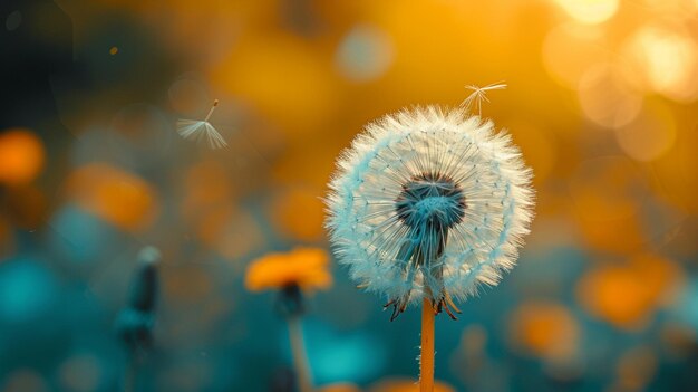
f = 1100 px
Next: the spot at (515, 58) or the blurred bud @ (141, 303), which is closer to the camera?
The blurred bud @ (141, 303) is nearer.

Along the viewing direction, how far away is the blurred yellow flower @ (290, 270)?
It's about 35.3 centimeters away.

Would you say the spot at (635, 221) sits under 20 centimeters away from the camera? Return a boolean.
false

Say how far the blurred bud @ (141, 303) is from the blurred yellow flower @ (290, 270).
I get 5.0 centimeters.

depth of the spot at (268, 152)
That's 39.9 centimeters.

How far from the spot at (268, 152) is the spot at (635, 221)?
Close to 13.7 centimeters.

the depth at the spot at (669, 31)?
Around 40.2 centimeters.

